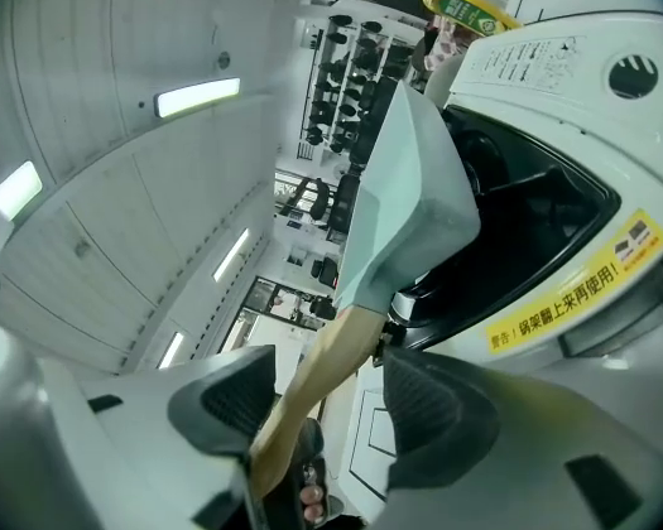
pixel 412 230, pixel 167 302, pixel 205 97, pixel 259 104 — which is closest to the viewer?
pixel 412 230

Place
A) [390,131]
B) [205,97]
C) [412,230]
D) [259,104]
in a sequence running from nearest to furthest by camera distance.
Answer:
[412,230] → [390,131] → [205,97] → [259,104]

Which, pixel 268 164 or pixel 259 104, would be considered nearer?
pixel 259 104

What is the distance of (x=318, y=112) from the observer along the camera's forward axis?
227.9 centimetres

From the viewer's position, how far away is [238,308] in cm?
399.0

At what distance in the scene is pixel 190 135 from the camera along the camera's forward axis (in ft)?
5.170

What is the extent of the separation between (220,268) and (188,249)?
1.875 feet

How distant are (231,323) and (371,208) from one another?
439.7 cm

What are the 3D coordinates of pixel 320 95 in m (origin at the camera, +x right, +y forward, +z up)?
(-0.146, 2.107, 2.368)

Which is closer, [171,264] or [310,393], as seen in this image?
[310,393]

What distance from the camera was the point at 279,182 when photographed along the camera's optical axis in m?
5.214

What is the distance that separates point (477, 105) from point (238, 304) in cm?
463.7

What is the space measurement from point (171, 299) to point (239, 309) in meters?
2.023

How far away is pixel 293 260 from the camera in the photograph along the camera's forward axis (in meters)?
4.621

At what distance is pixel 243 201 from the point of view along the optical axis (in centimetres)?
342.0

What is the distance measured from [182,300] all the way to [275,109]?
3.552 metres

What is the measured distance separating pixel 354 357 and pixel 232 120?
3262 millimetres

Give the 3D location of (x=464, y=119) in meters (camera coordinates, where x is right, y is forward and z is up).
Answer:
(0.117, 0.121, 0.126)

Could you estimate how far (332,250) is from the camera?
495.9 centimetres

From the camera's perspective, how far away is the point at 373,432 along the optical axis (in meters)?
0.257

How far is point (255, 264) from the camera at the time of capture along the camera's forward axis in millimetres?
4491

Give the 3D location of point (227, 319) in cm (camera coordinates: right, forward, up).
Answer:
(-226.4, 379.7, -122.3)

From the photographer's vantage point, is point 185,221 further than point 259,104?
No
